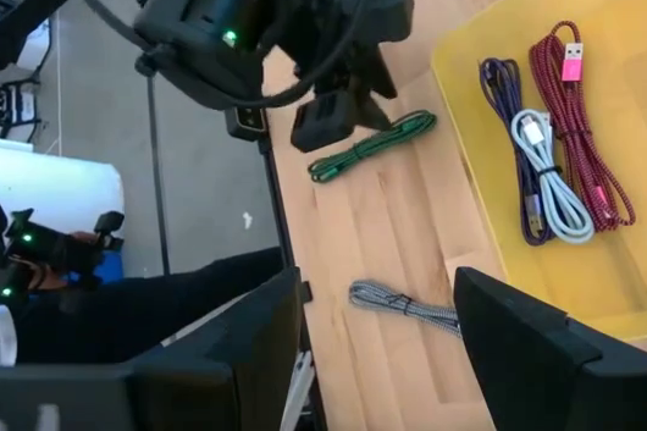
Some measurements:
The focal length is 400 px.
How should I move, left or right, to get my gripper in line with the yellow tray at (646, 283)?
That's right.
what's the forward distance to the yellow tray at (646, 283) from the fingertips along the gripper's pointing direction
Looks like 0.149 meters.
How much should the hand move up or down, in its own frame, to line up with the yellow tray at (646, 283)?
It's 0.089 meters down in the gripper's frame.
